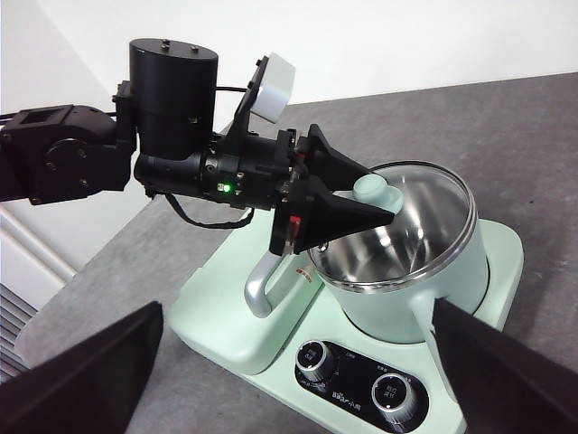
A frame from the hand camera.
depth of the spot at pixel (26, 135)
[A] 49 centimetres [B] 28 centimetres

B

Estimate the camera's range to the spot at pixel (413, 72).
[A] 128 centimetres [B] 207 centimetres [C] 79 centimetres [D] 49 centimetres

C

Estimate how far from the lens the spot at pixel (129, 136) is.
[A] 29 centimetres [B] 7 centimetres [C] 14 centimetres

A

